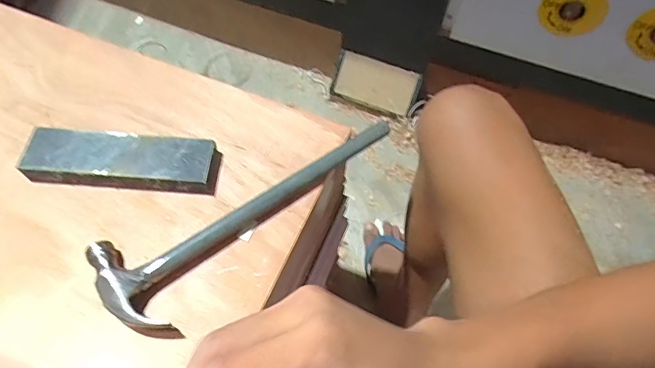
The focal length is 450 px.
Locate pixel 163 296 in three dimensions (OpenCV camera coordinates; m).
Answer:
(-0.147, 0.100, 0.402)

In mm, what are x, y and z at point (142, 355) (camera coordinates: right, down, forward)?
(-156, 145, 379)

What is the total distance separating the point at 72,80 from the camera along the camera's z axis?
0.523 meters

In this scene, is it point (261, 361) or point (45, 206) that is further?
point (45, 206)

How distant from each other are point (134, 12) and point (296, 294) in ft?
4.440

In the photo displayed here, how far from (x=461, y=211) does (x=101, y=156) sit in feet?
1.188

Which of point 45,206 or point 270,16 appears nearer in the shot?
point 45,206

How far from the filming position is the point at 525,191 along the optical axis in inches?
17.09

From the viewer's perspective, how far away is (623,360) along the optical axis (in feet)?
0.955

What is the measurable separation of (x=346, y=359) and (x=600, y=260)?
3.099 feet

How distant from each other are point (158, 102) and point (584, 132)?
3.047ft

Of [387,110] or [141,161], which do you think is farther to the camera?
[387,110]

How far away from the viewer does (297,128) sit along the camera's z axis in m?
0.497

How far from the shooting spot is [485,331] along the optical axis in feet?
0.845

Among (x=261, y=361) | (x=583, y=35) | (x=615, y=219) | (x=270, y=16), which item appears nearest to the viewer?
(x=261, y=361)

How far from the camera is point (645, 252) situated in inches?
37.94

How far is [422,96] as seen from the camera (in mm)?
1057

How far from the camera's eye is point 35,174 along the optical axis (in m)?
0.457

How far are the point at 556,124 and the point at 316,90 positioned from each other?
1.890 ft

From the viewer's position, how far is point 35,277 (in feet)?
1.341

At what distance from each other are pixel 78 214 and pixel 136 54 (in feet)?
0.709

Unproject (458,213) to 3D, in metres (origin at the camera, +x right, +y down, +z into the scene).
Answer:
(0.130, 0.029, 0.446)

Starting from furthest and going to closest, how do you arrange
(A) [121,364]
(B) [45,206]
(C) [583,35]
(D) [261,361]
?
(C) [583,35] → (B) [45,206] → (A) [121,364] → (D) [261,361]
